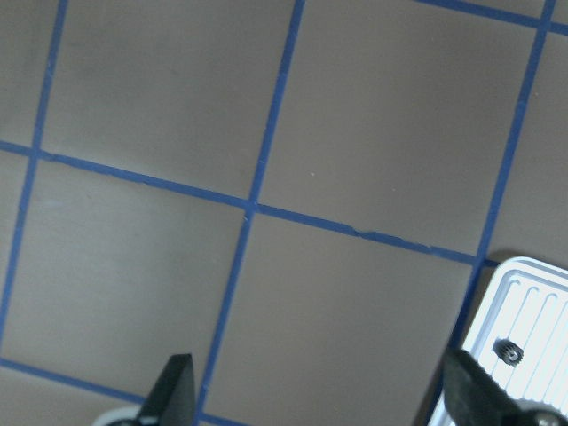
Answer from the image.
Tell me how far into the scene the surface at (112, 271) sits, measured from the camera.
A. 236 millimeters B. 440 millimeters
B
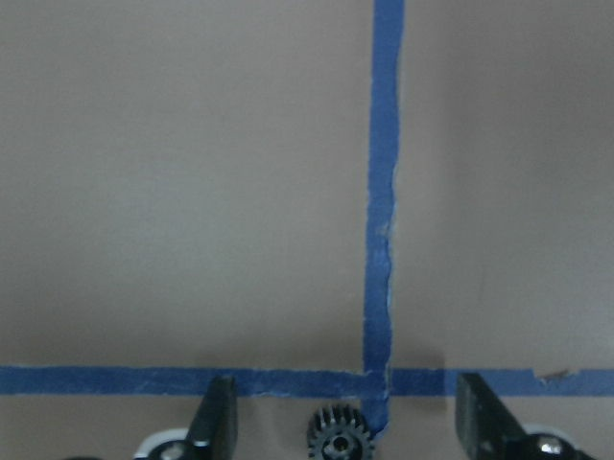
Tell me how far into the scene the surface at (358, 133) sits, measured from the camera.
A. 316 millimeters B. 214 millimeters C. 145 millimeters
C
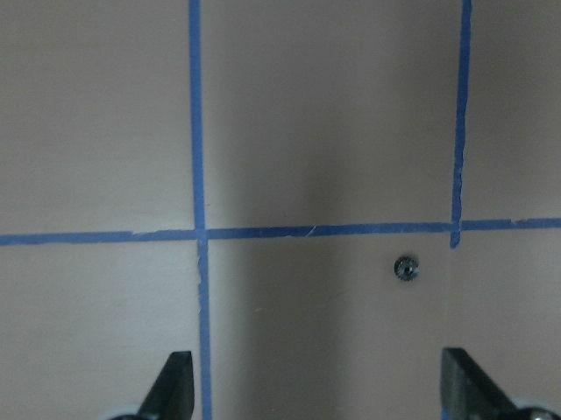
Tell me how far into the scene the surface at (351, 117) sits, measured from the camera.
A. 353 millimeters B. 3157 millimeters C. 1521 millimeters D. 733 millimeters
A
